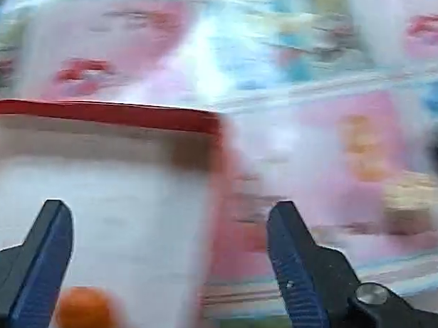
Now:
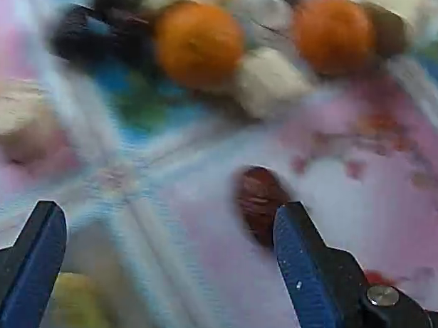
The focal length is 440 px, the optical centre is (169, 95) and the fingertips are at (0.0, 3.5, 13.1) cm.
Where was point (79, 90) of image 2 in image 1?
out of view
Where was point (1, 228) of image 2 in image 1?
[381, 278]
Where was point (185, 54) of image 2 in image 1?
out of view
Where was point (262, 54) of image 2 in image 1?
out of view
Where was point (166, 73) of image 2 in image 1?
out of view
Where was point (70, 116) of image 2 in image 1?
out of view
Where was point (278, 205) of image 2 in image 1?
out of view
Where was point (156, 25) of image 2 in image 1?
out of view
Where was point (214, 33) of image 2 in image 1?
out of view
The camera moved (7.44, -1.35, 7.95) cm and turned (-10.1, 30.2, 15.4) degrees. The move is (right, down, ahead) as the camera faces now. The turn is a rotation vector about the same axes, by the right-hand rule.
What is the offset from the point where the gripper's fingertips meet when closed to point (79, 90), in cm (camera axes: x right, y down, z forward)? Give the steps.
In image 1: out of view, so can't triangulate
Estimated depth ≈ 19.6 cm
Right of the camera = (x − centre x) × depth / focal length = (79 − 169) × 19.6 / 440 = -4.0 cm
Down from the camera = (y − centre y) × depth / focal length = (90 − 95) × 19.6 / 440 = -0.2 cm
From the fingertips = (right, down, depth) − fingertips = (-4.0, -0.2, 19.6) − (0.0, 3.5, 13.1) = (-4.0, -3.7, 6.5) cm
Between the fingers? no
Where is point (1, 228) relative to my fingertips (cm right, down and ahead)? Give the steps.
In image 1: (381, 278)
Lens distortion: too large to triangulate
Estimated depth ≈ 16.3 cm
Right of the camera ≈ -6.8 cm
Down from the camera ≈ 5.4 cm
From the fingertips = (right, down, depth) − fingertips = (-6.8, 5.4, 16.3) − (0.0, 3.5, 13.1) = (-6.8, 1.9, 3.2) cm
Between the fingers? no
